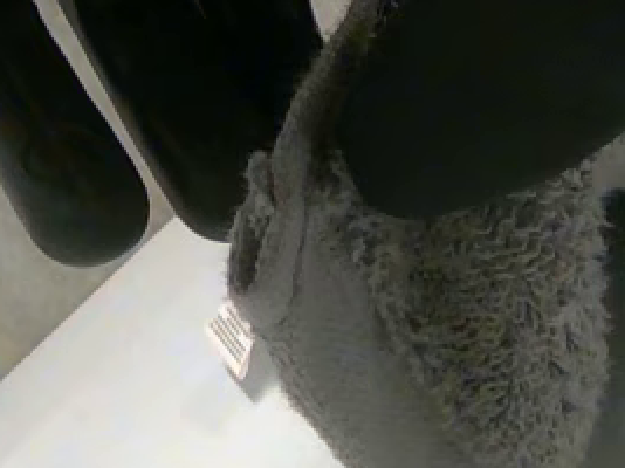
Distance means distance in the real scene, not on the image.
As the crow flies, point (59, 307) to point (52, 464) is 9 in.
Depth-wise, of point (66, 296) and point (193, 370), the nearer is point (193, 370).
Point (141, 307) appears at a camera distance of 23 in.
